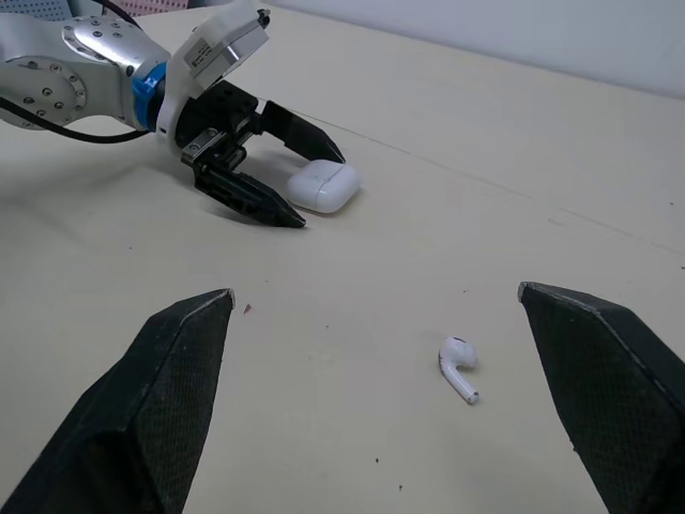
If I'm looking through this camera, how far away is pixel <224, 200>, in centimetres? About 29 centimetres
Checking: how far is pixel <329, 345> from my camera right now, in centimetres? About 21 centimetres
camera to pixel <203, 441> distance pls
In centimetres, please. About 8 centimetres
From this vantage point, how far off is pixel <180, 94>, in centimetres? About 26 centimetres
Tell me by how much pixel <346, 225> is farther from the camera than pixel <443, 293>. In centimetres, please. About 5 centimetres
